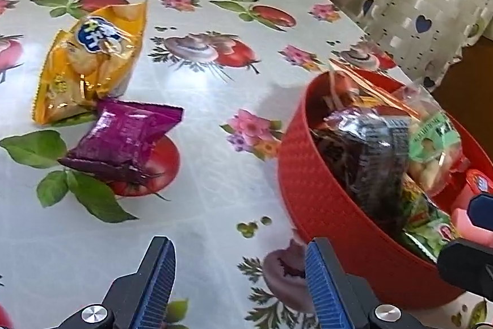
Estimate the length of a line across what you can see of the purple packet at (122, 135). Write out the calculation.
True size ≈ 5.7 cm
Edges: (100, 179), (141, 102)
Size in pixels = √((141 − 100)² + (179 − 102)²) = 87 px
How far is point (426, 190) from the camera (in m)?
0.255
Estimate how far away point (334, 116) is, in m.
0.213
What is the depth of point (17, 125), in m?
0.219
